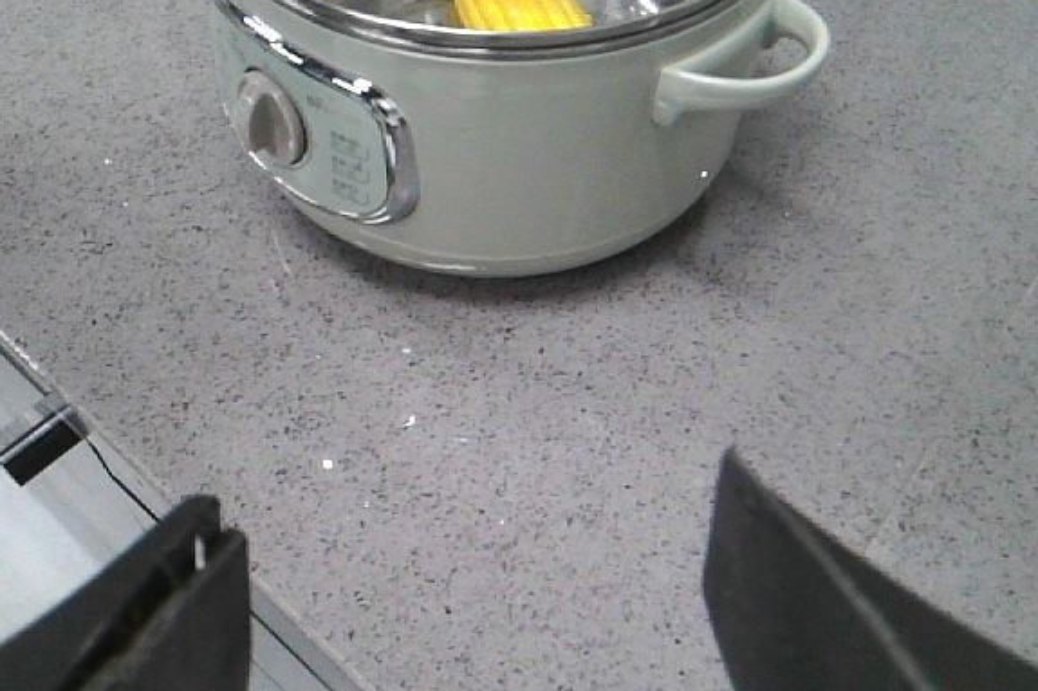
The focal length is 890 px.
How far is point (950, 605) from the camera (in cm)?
32.4
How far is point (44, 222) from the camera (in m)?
0.437
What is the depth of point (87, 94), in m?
0.498
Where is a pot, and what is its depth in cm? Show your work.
Location: (450, 148)
Edges: (221, 86), (802, 86)
Size in the image = 802 - 221 = 581 px
Real size: about 23.5 cm
Distance = focal length * real size / size in the image = 890 * 23.5 / 581 = 36.0 cm
